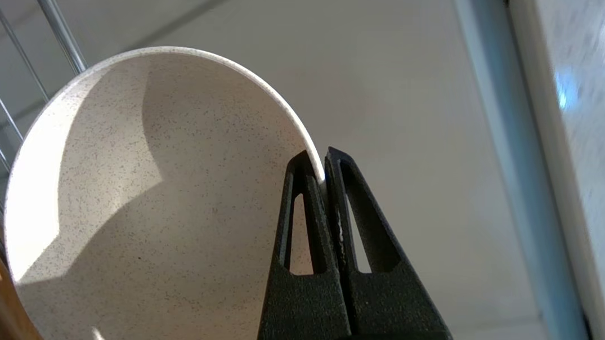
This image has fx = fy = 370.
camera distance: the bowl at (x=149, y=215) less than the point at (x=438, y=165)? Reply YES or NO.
YES

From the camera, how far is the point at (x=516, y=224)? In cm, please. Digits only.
27.4

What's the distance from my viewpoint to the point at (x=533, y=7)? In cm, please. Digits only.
19.4

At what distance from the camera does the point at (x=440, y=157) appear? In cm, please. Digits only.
27.6

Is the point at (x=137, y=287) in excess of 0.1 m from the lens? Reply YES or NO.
YES

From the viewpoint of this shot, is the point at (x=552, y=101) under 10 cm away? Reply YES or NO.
NO

